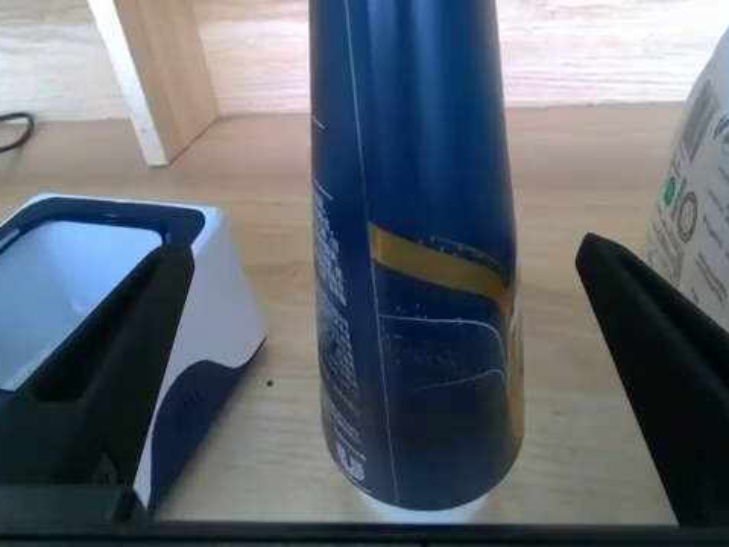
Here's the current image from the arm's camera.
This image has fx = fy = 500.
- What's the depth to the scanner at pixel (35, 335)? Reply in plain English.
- 18.0cm, roughly.
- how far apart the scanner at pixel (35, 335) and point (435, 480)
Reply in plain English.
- The distance is about 15.5cm.
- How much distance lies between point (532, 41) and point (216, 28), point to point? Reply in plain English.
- Somewhere around 22.9cm.
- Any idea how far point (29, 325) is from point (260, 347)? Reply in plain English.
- Close to 8.4cm.
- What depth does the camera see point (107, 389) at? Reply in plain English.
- 7.6cm, roughly.
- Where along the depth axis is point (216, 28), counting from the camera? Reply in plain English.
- The depth is 37.0cm.
